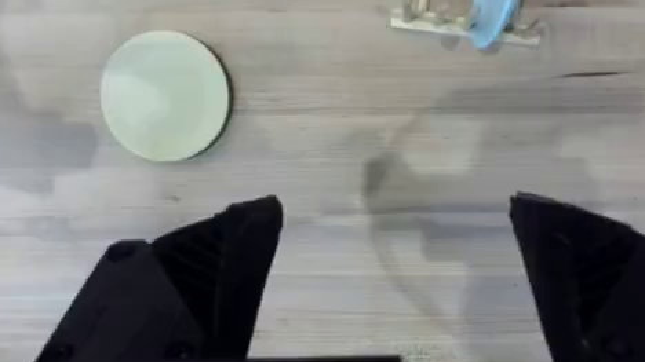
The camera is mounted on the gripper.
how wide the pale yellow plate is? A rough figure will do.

5 inches

